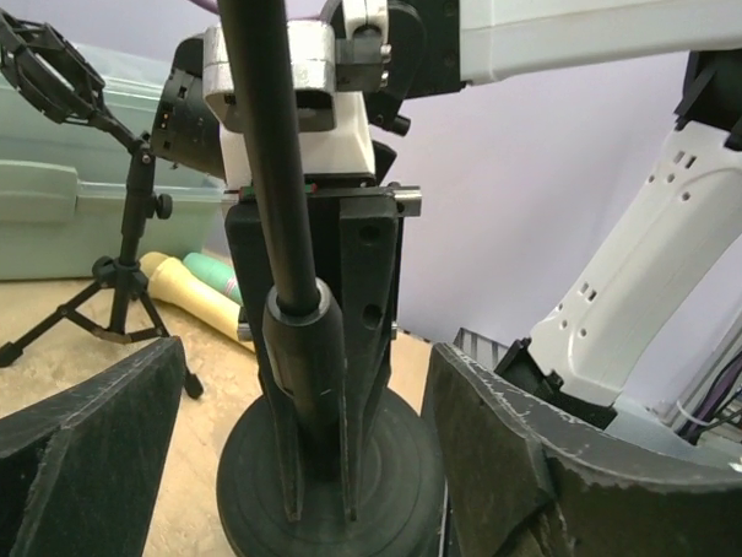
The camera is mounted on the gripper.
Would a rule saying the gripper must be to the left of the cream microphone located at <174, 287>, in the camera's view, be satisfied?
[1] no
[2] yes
1

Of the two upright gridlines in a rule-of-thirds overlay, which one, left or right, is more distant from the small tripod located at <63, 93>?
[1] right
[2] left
1

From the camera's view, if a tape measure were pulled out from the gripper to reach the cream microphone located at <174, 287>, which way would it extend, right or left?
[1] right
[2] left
2

